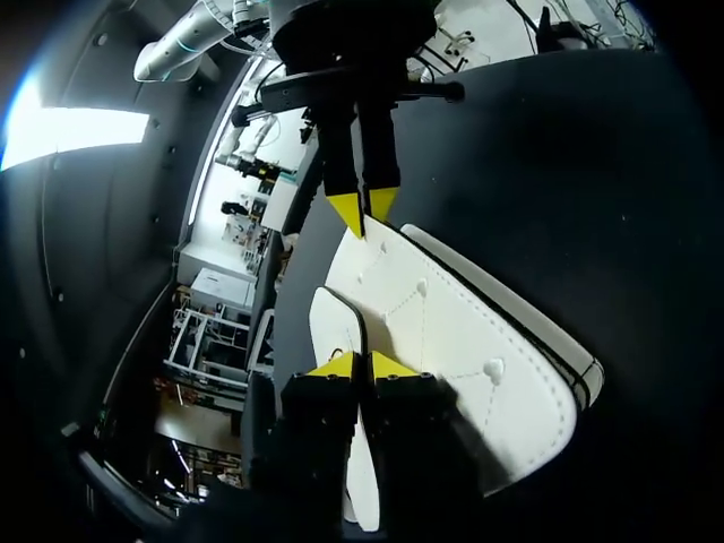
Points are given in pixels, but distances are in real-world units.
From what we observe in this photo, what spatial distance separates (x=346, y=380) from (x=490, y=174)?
0.509 feet

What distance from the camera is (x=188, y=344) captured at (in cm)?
273.8

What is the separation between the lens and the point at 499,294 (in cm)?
11.3

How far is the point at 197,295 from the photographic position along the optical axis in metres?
3.63

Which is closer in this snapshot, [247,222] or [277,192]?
[277,192]

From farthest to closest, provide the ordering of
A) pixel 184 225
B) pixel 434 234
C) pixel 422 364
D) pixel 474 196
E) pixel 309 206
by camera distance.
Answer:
1. pixel 184 225
2. pixel 309 206
3. pixel 434 234
4. pixel 474 196
5. pixel 422 364

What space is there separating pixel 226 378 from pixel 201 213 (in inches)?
147.96

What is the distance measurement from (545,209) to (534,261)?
0.100 ft

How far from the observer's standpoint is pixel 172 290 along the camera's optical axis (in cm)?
413.3

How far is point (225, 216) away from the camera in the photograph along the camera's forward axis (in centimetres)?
460.8

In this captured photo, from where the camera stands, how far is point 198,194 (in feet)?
13.55

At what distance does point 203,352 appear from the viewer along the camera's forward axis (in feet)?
9.42

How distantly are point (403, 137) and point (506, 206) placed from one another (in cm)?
21.4

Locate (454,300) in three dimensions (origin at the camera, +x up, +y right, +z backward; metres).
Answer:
(-0.013, 0.037, -0.090)

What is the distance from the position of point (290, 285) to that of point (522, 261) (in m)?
0.61

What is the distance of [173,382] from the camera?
1.99 meters

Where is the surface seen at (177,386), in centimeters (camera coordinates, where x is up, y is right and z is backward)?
(-148.7, -233.0, -205.9)

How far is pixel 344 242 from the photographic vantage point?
0.619 ft

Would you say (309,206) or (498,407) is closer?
(498,407)

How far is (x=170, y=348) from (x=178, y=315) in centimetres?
84.5

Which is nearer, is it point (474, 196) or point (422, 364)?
point (422, 364)

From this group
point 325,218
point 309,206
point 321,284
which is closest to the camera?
point 321,284

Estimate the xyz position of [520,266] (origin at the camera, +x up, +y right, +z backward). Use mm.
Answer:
(1, 85, -108)
